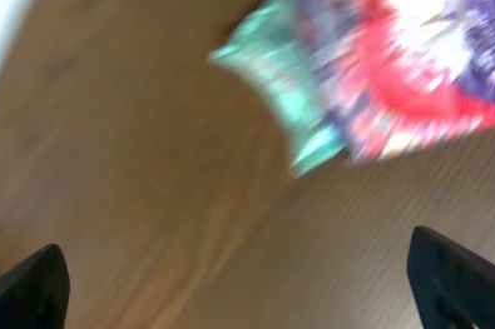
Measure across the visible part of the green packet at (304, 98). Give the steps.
True span ≈ 12.0 cm
Opposite edges: (245, 17), (341, 150)
Span in pixels = √((341 − 245)² + (150 − 17)²) = 164 px
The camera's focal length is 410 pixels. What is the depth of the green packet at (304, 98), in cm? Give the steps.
Depth = focal length × true span / span in pixels = 410 × 12.0 / 164 = 30.0 cm
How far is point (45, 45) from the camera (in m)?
0.414
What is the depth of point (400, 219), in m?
0.284
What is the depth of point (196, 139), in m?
0.348
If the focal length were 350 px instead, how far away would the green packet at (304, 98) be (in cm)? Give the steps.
Depth = focal length × true span / span in pixels = 350 × 12.0 / 164 = 25.6 cm
